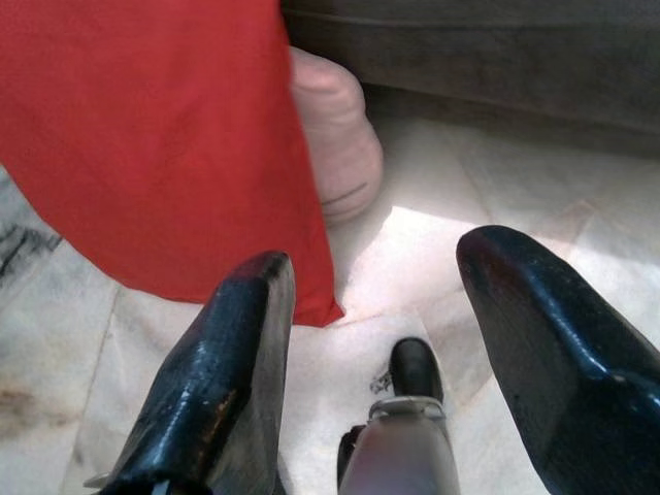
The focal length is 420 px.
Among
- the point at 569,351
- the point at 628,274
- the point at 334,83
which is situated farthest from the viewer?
the point at 628,274

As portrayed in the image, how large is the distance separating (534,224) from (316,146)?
396 millimetres

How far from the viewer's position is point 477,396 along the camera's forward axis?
0.614 metres

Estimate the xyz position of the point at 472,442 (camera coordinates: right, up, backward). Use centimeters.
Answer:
(21.5, -29.4, -60.9)

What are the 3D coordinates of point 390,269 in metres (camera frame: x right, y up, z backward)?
(0.101, -0.042, -0.663)

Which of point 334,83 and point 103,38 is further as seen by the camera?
point 334,83

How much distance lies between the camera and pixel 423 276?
0.651 meters

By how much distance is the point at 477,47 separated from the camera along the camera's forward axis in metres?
0.342

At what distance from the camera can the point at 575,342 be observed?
0.059 meters

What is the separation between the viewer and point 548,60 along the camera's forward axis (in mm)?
335

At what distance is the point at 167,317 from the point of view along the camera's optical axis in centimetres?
75.2

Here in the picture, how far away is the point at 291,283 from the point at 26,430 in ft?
3.207

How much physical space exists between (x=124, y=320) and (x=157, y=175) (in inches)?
19.80

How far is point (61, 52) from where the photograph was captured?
0.314 m

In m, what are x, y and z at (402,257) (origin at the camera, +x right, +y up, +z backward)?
(0.120, -0.022, -0.662)

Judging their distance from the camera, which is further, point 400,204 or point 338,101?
point 400,204

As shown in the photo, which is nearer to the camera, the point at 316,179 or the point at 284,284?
the point at 284,284

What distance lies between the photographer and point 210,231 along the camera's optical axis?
416 millimetres

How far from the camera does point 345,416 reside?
65.4 centimetres

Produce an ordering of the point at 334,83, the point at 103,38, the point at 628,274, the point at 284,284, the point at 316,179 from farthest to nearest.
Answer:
the point at 628,274 > the point at 316,179 > the point at 334,83 > the point at 103,38 > the point at 284,284

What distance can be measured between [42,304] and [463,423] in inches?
31.92

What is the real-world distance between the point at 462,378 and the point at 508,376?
0.593 metres

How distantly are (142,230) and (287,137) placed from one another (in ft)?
0.652
